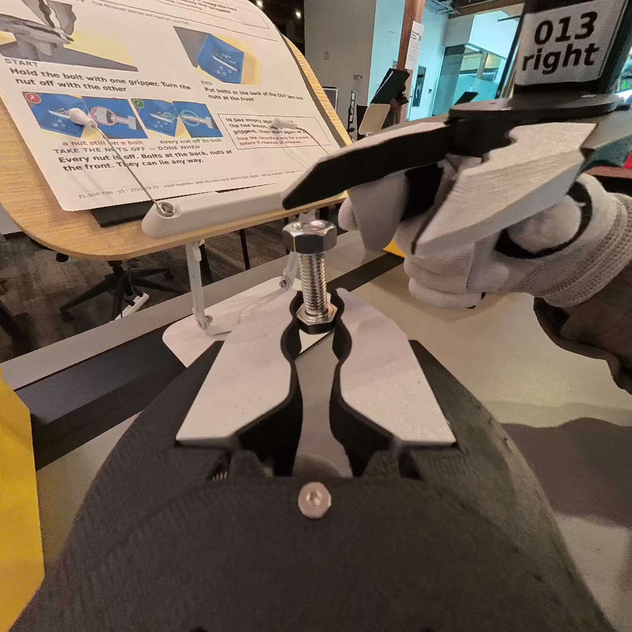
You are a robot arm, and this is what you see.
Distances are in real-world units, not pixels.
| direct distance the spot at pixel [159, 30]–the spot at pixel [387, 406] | 37 centimeters |
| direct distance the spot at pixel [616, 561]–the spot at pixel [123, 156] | 43 centimeters |
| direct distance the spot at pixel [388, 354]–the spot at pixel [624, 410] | 33 centimeters |
